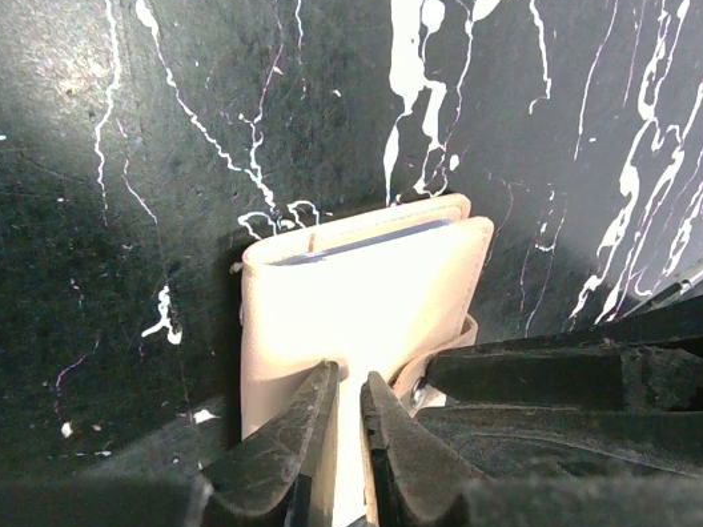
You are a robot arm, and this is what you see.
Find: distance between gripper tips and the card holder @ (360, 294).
approximately 0.8 in

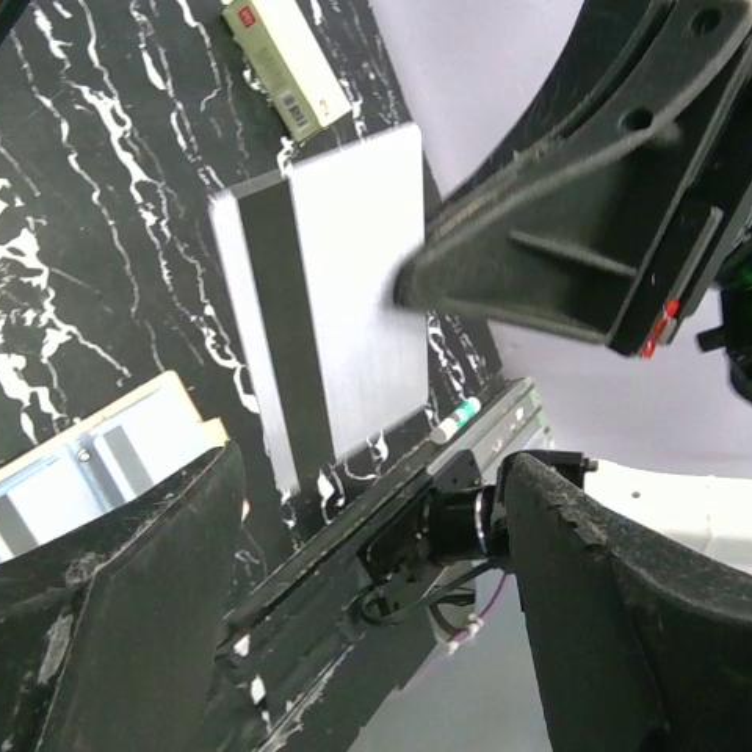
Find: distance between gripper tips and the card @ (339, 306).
approximately 1.5 in

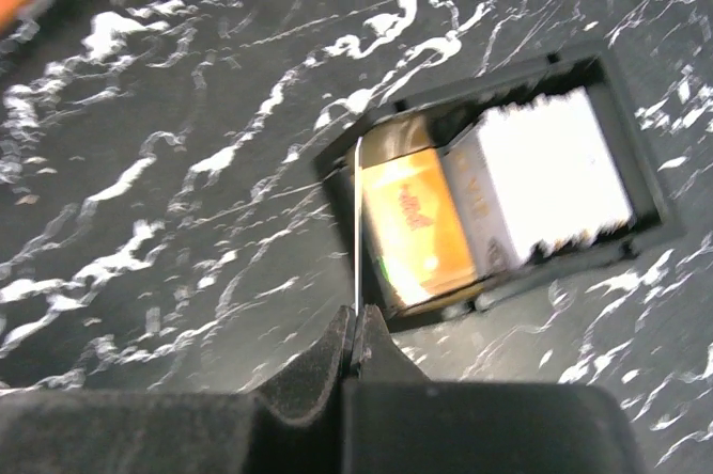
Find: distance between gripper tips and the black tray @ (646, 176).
approximately 8.2 in

